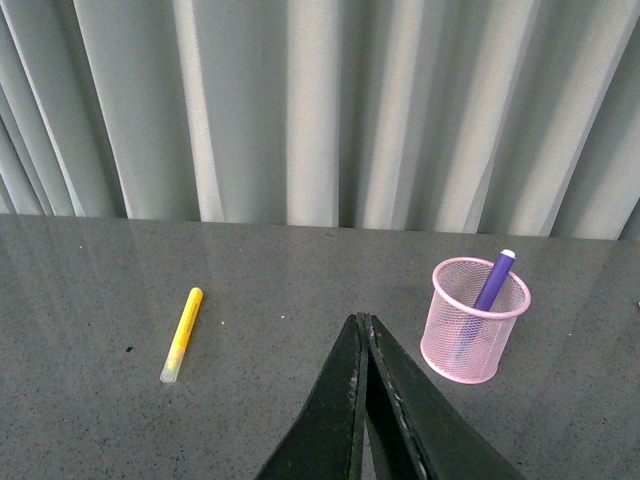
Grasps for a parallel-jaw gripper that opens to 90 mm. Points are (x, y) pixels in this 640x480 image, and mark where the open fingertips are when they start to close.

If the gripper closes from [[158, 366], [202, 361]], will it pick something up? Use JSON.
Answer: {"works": false, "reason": "slips"}

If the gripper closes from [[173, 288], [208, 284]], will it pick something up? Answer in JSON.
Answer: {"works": false, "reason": "misses"}

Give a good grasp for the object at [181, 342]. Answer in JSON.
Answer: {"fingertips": [[171, 330], [201, 330]]}

